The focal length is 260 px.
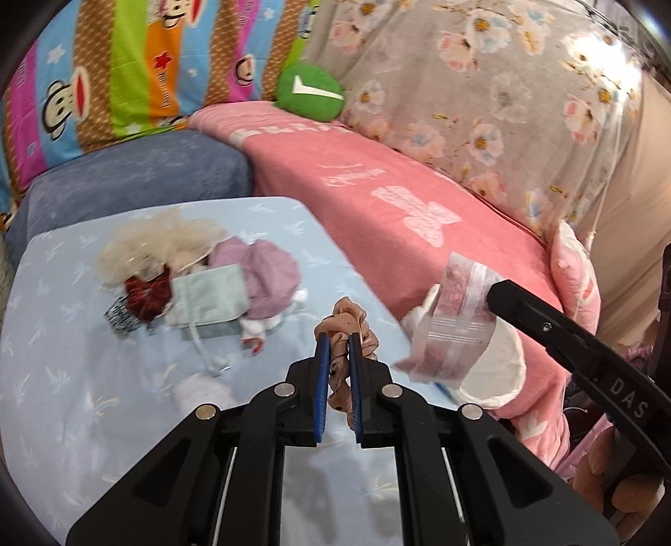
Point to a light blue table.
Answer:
(84, 378)

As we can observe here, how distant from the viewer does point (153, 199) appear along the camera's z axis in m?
0.497

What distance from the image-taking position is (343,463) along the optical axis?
0.220 m

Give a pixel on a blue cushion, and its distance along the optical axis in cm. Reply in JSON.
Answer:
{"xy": [139, 177], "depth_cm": 47.0}

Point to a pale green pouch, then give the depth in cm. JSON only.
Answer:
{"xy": [210, 298], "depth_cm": 26.5}

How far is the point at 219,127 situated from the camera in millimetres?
730

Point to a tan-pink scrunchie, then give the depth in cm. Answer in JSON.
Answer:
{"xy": [352, 319], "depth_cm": 12.7}

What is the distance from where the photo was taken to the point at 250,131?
2.330ft

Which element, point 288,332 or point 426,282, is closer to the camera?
point 288,332

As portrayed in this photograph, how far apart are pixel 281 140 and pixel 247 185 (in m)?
0.184

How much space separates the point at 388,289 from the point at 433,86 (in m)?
0.902

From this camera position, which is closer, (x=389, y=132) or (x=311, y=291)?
(x=311, y=291)

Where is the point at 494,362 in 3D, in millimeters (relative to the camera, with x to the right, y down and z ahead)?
(326, 188, 455)

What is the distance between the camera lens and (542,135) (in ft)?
2.175

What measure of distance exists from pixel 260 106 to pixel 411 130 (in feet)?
2.278

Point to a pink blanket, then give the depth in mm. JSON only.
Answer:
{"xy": [399, 189], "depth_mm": 703}

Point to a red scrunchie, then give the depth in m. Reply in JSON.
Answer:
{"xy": [147, 294], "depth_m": 0.239}

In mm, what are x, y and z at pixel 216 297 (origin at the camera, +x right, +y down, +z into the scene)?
(-142, 26, 270)

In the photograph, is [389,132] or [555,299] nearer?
[555,299]

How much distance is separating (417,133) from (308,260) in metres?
0.917

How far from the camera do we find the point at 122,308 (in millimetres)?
222

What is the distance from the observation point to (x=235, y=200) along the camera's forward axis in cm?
49.6

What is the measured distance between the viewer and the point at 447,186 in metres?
0.901
